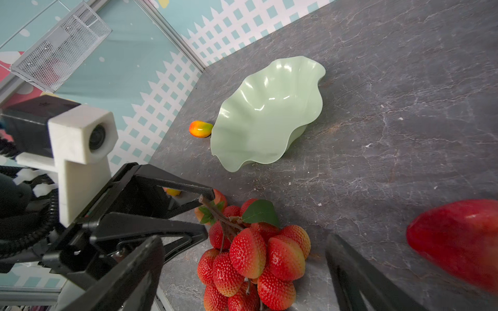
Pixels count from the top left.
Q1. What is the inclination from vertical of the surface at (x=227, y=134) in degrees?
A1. 33°

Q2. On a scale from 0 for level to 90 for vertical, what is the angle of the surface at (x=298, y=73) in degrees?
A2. 52°

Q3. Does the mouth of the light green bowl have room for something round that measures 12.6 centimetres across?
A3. yes

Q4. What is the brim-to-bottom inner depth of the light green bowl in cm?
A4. 5.8 centimetres

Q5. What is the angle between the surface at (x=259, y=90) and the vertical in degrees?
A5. 32°

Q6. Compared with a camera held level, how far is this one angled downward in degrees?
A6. 41°

